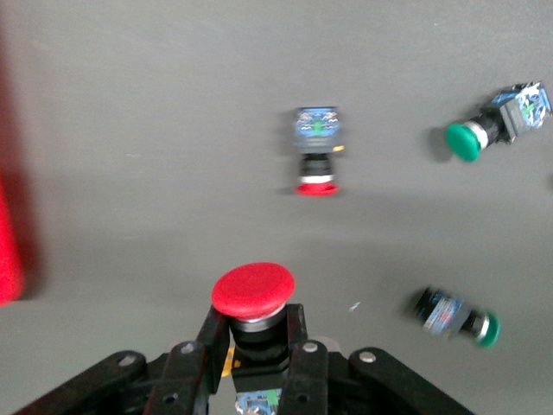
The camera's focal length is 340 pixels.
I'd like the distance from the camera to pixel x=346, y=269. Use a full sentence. The camera is separated from pixel x=346, y=269 by 0.361 meters.
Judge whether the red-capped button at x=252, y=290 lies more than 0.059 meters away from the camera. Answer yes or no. yes
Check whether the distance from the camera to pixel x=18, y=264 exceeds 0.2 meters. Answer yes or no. yes
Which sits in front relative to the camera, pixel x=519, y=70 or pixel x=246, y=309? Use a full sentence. For pixel x=519, y=70 versus pixel x=246, y=309, closer to the camera is pixel x=246, y=309.
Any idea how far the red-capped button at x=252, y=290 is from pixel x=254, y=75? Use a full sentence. Between the red-capped button at x=252, y=290 and pixel x=254, y=75, the distance is 0.220 meters.
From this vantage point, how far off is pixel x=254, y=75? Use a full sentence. From where the picture was taken, pixel x=254, y=75 is about 0.299 meters away.
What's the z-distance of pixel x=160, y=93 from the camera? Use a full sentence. In camera coordinates, pixel x=160, y=93 has a depth of 0.303 meters.
